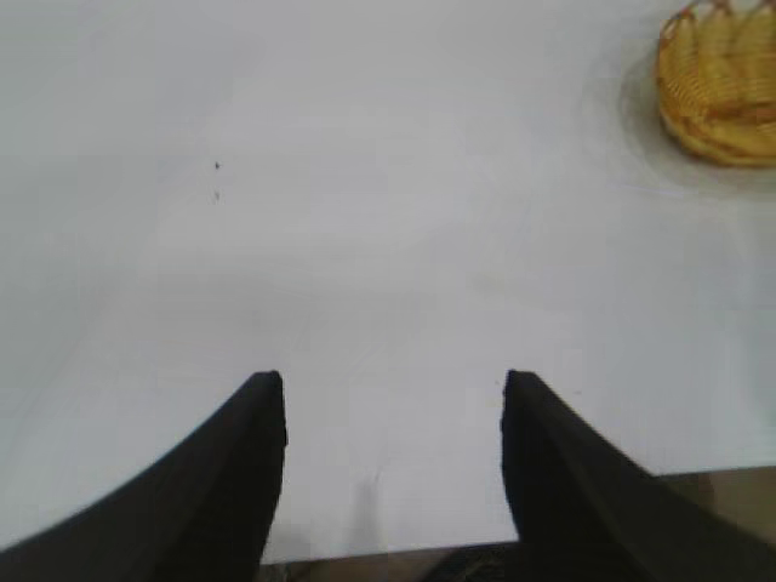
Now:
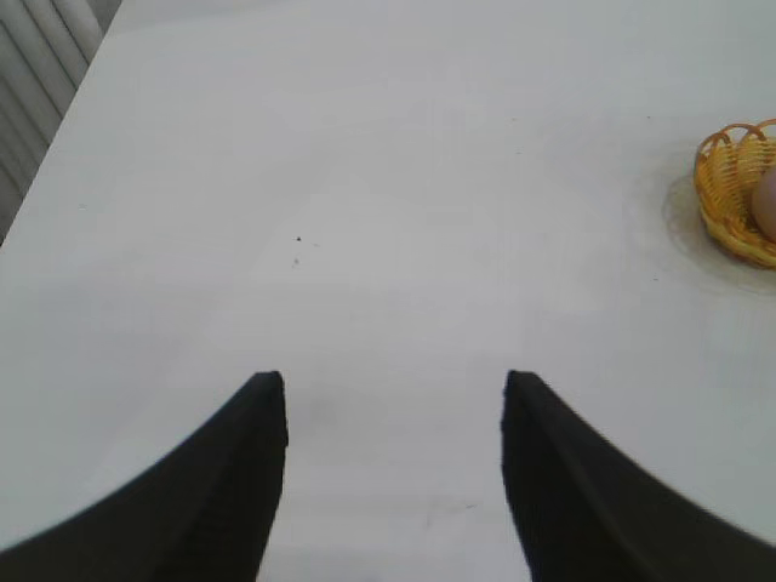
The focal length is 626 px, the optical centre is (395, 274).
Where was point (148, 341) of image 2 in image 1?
[56, 305]
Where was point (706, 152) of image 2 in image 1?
[668, 34]
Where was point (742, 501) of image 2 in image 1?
[695, 420]
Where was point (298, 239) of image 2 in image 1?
[217, 166]
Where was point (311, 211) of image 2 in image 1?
[226, 133]
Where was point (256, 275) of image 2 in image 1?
[171, 217]
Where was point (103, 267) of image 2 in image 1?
out of view
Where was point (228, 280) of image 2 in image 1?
[139, 225]
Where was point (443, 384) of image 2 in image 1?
[389, 326]
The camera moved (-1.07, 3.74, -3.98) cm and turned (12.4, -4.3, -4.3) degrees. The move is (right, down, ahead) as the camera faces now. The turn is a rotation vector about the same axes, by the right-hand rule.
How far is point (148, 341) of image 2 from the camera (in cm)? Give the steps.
Same point in image 1: (56, 305)
Lens distortion: small
With the camera's turn undone = (56, 305) rotated by (-12.4, 4.3, 4.3) degrees = (99, 417)
Parallax in y = 417 - 341 = 76 px
Pixels from centre = 417 - 274 = 143 px
Depth = (focal length * move down - pixels from centre * move ahead) / parallax = (626 * 3.74 - 143 * (-3.98)) / 76 = (2341.24 - (-569.14)) / 76 = 2910.38 / 76 = 38.3 cm
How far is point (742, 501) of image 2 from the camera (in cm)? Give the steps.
Same point in image 1: (695, 420)
Lens distortion: small
With the camera's turn undone = (695, 420) rotated by (-12.4, 4.3, 4.3) degrees = (765, 611)
Parallax in y = 611 - 501 = 110 px
Pixels from centre = 611 - 274 = 337 px
Depth = (focal length * move down - pixels from centre * move ahead) / parallax = (626 * 3.74 - 337 * (-3.98)) / 110 = (2341.24 - (-1341.26)) / 110 = 3682.5 / 110 = 33.5 cm
